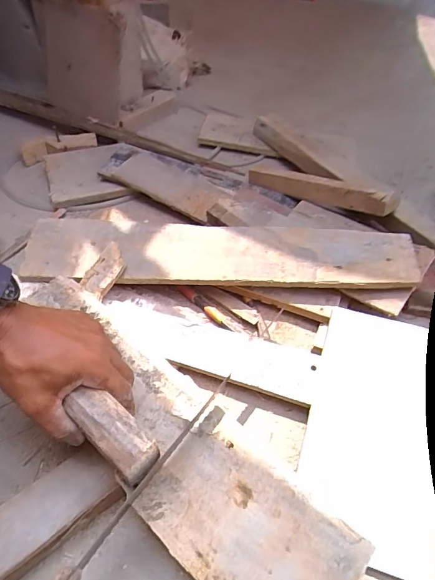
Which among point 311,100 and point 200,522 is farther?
point 311,100

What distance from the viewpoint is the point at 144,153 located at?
2.584 ft

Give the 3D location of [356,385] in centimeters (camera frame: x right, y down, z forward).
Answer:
(17.7, 12.2, 51.1)

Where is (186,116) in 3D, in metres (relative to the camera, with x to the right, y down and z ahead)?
(-0.078, -0.439, 1.016)

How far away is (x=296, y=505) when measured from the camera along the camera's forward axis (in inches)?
14.91

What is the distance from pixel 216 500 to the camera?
1.238 ft

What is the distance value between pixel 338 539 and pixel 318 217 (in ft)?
1.58

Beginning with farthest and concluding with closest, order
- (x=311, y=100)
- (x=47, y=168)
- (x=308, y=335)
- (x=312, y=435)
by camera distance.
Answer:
(x=311, y=100), (x=47, y=168), (x=308, y=335), (x=312, y=435)

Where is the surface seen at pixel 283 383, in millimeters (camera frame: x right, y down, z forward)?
(83, 116, 501)

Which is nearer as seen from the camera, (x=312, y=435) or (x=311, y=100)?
(x=312, y=435)

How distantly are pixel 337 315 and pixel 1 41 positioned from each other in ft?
3.68

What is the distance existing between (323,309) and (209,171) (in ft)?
1.19

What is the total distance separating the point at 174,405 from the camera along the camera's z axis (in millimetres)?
435

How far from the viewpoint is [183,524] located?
0.36 meters

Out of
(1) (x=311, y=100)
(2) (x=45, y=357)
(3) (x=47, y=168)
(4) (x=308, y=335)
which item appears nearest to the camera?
(2) (x=45, y=357)

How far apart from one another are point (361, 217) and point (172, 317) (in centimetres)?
35.8

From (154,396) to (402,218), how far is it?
1.607 feet

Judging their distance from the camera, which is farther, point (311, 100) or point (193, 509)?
point (311, 100)

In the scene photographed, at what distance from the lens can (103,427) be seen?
339 mm

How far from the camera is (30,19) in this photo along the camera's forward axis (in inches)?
36.80

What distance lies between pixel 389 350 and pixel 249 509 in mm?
266

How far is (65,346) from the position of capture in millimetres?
347

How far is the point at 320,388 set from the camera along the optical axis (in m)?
0.50
